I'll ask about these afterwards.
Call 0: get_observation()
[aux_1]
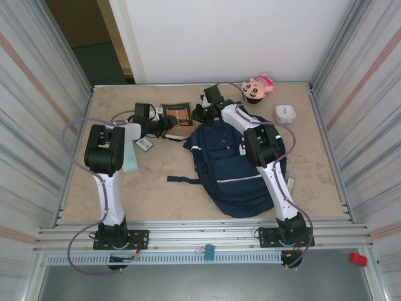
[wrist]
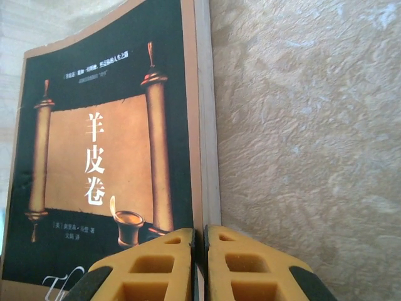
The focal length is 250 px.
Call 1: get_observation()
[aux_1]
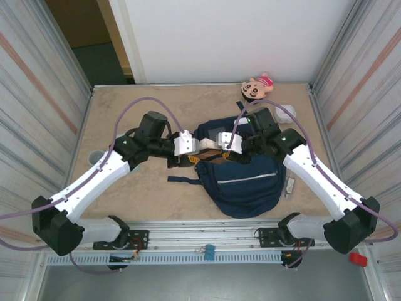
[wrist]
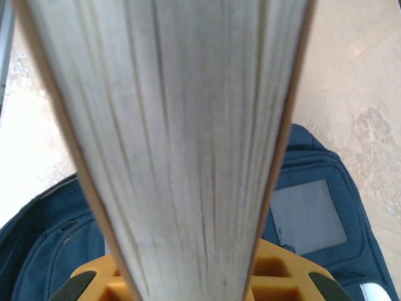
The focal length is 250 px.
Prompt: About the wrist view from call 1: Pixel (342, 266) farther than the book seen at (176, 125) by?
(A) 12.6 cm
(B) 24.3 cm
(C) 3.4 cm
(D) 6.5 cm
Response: (B) 24.3 cm

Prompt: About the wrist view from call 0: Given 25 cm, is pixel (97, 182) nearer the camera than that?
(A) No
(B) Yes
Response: (B) Yes

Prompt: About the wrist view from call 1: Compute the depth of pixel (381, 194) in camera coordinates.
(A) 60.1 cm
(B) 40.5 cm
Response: (B) 40.5 cm

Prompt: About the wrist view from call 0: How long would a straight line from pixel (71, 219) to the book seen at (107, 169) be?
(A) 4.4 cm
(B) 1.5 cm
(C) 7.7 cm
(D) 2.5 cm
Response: (A) 4.4 cm

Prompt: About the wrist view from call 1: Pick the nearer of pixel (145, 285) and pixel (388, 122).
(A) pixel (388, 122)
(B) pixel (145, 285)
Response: (B) pixel (145, 285)

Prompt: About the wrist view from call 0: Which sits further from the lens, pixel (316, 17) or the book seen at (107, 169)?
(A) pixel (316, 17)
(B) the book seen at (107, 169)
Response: (B) the book seen at (107, 169)

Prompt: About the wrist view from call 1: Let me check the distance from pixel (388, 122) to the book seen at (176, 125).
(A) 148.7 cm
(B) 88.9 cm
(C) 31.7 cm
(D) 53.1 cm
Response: (D) 53.1 cm

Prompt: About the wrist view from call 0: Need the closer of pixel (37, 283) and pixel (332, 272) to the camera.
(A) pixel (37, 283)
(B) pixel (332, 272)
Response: (B) pixel (332, 272)

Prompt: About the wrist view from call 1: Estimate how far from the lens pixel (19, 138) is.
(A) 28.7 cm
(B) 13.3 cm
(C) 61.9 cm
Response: (A) 28.7 cm

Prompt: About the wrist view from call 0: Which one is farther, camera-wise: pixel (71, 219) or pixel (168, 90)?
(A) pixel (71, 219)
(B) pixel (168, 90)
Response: (A) pixel (71, 219)

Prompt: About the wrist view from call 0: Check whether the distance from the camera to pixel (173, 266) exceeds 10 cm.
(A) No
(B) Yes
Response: (A) No

